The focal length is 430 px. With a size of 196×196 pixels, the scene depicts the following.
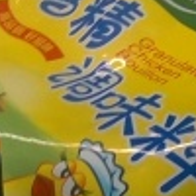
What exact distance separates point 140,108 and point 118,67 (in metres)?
0.019

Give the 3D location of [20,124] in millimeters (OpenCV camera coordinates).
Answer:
(-21, 7, 113)

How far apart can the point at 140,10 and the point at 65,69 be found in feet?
0.098

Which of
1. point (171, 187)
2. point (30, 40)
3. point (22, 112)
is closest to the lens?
point (171, 187)

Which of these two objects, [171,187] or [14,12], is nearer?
[171,187]

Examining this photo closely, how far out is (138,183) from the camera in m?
0.089

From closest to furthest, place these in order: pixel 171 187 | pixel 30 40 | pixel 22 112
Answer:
pixel 171 187, pixel 22 112, pixel 30 40

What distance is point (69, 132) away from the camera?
104 mm

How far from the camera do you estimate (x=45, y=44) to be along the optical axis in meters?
0.140

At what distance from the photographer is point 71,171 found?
0.098m

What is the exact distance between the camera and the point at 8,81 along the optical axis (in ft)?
0.423

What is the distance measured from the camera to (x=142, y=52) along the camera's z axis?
0.387ft

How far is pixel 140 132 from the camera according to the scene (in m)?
0.090

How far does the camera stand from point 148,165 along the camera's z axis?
0.085 meters

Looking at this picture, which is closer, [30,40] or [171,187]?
[171,187]

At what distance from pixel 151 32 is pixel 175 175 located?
0.059 meters

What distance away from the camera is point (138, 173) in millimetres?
87

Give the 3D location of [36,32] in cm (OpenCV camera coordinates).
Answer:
(-2.0, -2.1, 14.4)

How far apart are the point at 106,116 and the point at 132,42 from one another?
0.120 feet

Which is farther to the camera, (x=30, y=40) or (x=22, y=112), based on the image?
(x=30, y=40)

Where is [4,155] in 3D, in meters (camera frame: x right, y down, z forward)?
(-0.022, 0.013, 0.097)

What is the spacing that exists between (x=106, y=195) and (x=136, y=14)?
64mm

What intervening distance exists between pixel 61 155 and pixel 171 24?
57 mm
